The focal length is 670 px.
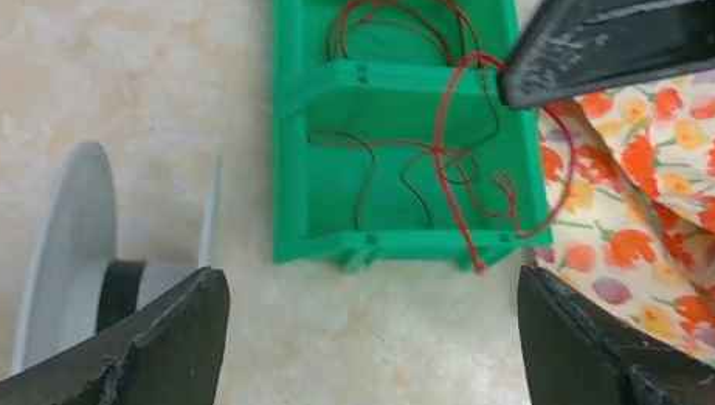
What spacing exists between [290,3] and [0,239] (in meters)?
0.264

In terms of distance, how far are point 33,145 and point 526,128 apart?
1.142ft

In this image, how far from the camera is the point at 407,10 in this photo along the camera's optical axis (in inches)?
22.30

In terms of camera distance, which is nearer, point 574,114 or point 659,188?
point 659,188

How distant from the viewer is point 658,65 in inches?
8.67

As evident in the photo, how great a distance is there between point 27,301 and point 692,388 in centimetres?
23.9

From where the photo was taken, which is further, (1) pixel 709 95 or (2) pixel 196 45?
(1) pixel 709 95

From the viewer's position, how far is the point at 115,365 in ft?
0.292

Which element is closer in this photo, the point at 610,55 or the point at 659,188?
the point at 610,55

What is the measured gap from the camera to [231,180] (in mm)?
496

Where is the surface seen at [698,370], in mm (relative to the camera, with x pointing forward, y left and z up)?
(87, -45, -22)

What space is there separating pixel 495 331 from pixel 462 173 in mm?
125

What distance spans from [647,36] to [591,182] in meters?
0.335

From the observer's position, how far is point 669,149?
1.780 feet

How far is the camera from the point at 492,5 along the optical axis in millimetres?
517

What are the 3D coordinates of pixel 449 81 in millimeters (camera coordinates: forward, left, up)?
(468, -64, 85)

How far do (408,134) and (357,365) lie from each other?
0.178 metres

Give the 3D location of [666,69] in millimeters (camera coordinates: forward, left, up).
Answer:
(218, -102, 44)

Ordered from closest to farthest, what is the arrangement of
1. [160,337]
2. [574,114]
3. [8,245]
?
[160,337]
[8,245]
[574,114]

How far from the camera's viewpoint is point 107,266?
1.104 ft

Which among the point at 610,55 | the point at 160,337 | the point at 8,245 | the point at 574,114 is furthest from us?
the point at 574,114

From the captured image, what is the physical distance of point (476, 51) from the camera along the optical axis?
531 mm

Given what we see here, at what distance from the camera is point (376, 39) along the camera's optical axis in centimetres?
55.9
